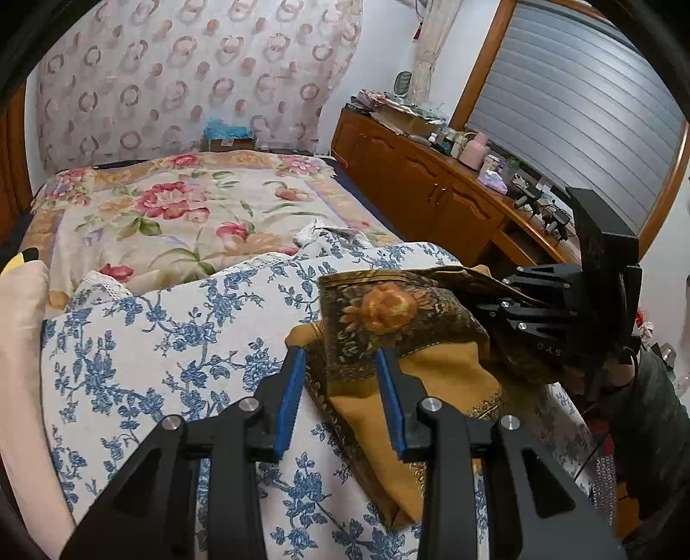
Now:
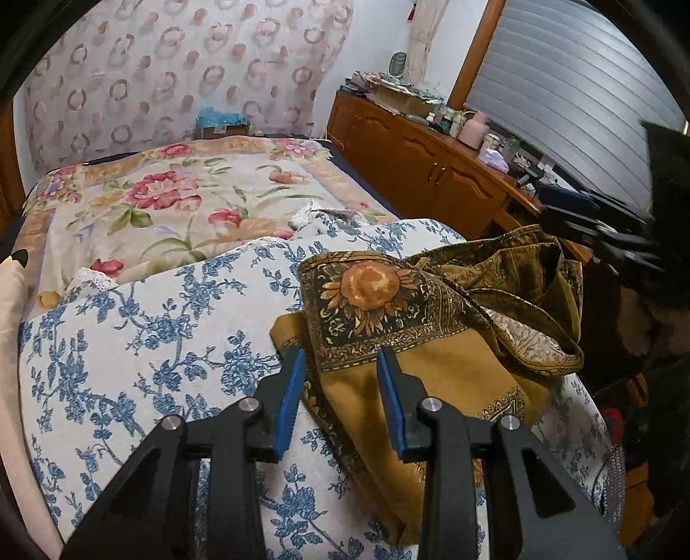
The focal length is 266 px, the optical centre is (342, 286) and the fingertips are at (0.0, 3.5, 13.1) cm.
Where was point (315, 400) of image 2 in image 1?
[323, 398]
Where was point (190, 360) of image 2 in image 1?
[215, 362]
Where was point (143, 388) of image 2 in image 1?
[171, 384]
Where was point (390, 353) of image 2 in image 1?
[391, 355]
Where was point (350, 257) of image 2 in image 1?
[373, 277]
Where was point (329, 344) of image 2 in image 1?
[341, 362]
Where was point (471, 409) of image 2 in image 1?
[463, 408]
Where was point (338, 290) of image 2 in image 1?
[357, 316]
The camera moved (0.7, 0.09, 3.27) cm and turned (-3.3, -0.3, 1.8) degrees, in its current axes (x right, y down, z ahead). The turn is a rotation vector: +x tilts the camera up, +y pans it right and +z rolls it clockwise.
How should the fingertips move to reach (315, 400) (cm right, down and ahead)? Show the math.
Same point in image 1: (323, 398)
Lens distortion: small
With the camera's turn undone = (323, 398) rotated by (3.3, 0.3, -1.8) degrees = (328, 381)
Shift in y = 381 - 400 = -19 px
Pixels from centre = 381 - 286 = 95 px
Depth = (focal length × move down - pixels from centre × move ahead) / shift = (266 × 0.09 - 95 × 3.27) / (-19) = (23.94 - 310.65) / (-19) = -286.71 / (-19) = 15.1 cm
Right of the camera ≈ -1.7 cm
Down from the camera ≈ 7.0 cm
From the fingertips = (right, down, depth) - fingertips = (-1.7, 7.0, 15.1) - (0.0, 3.5, 13.1) = (-1.7, 3.5, 2.0) cm
Between the fingers? no
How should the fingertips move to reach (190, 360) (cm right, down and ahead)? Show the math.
Same point in image 1: (215, 362)
Lens distortion: too large to triangulate
Depth by eye ≈ 15.0 cm
Right of the camera ≈ -10.1 cm
Down from the camera ≈ 4.9 cm
From the fingertips = (right, down, depth) - fingertips = (-10.1, 4.9, 15.0) - (0.0, 3.5, 13.1) = (-10.1, 1.4, 1.9) cm
Between the fingers? no
